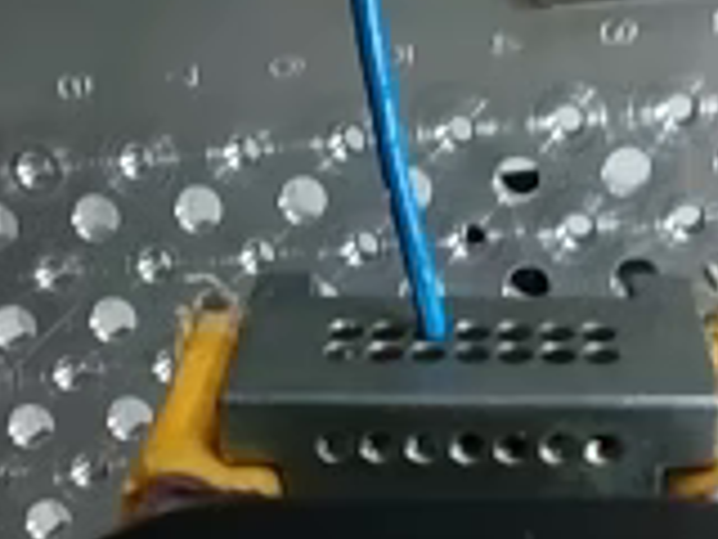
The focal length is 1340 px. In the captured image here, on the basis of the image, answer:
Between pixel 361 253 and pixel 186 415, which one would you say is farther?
pixel 361 253

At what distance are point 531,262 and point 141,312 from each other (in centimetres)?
7.6

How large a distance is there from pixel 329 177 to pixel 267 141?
0.53 inches

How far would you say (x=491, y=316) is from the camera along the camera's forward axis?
0.412ft

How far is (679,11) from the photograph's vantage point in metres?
0.23

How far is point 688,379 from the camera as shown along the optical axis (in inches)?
4.46

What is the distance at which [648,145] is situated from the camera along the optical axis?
238 millimetres

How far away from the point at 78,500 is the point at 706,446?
0.18 m

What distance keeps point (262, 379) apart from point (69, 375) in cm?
15.7

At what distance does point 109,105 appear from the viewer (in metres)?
0.26

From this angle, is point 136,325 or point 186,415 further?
point 136,325

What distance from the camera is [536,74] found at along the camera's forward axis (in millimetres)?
239

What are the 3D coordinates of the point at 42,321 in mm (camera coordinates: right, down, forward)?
(-61, 10, 266)

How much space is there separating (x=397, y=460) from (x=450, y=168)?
0.13 m

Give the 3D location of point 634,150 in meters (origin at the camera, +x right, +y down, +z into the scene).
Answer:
(0.050, -0.021, 0.239)

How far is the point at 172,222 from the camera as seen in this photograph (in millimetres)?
257

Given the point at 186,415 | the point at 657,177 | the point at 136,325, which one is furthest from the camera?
the point at 136,325

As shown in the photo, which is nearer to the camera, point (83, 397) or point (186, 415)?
point (186, 415)

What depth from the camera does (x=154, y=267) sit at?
260 millimetres

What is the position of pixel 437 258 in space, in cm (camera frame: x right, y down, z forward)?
(1.5, -0.2, 25.0)

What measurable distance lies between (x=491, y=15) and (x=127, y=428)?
0.352ft

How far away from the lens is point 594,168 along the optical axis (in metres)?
0.24

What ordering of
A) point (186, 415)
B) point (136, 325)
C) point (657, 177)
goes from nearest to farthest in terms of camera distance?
point (186, 415) → point (657, 177) → point (136, 325)
